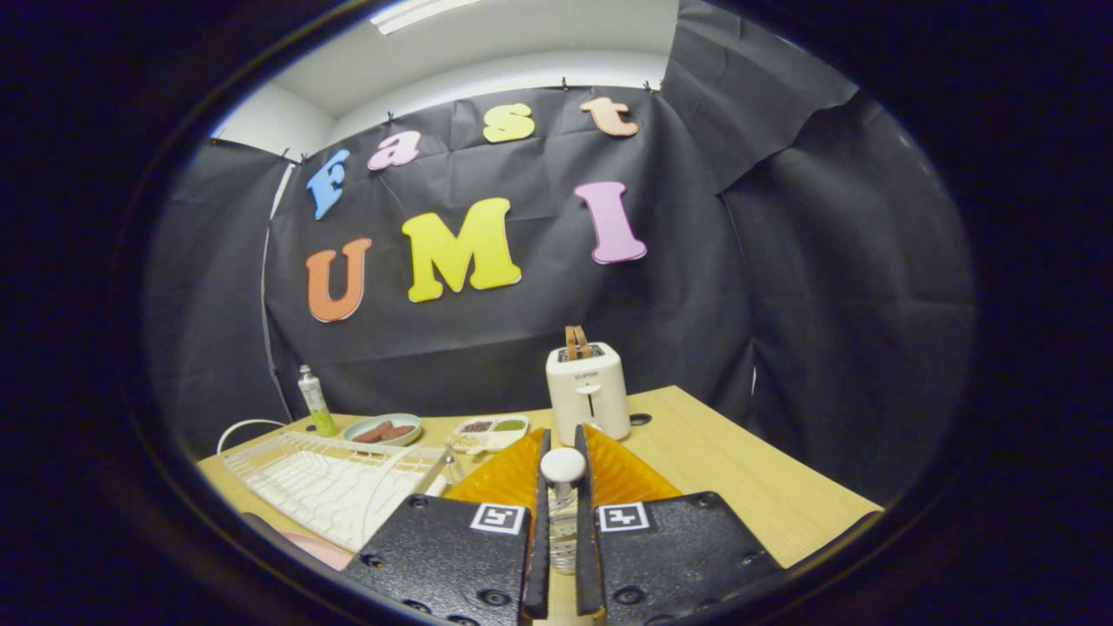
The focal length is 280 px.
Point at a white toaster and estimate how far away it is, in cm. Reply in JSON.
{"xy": [585, 379], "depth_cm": 39.0}
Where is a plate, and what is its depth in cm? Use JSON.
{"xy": [400, 418], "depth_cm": 59.4}
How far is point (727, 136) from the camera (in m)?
0.544
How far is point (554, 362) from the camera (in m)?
0.437
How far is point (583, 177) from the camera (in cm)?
76.5
